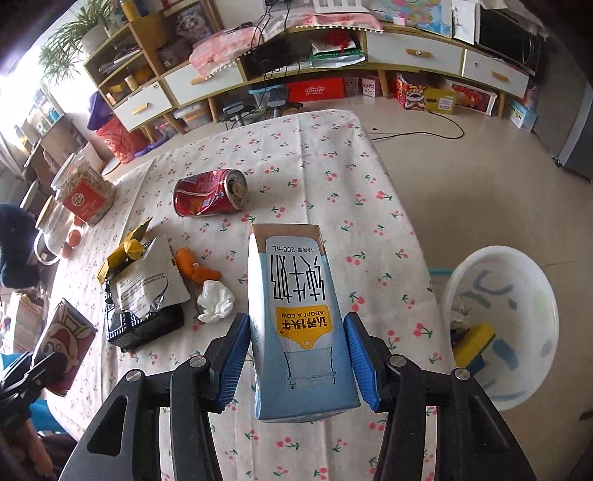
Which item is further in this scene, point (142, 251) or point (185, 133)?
point (185, 133)

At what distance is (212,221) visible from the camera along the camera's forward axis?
26.4 centimetres

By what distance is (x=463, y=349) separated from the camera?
0.24 metres

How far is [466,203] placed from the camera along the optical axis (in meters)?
0.55

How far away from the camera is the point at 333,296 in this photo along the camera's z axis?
0.12m

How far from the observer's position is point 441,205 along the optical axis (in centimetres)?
56.8

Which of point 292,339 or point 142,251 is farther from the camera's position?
point 142,251

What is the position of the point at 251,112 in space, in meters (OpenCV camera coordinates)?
(-0.221, -0.703, 0.905)

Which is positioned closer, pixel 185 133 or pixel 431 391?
pixel 431 391

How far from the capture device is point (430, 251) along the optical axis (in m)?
0.52

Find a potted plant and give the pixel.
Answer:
[77,29]

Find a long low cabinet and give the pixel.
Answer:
(407, 51)

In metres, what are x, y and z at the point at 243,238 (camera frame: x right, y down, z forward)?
(-0.059, -0.024, 0.244)

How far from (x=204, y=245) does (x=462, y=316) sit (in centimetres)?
37.9

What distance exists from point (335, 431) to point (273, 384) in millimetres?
111

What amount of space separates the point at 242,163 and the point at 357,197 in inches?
6.68

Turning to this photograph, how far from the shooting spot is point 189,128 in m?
1.04

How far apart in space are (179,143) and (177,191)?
107.8cm

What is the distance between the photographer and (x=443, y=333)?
0.551ft
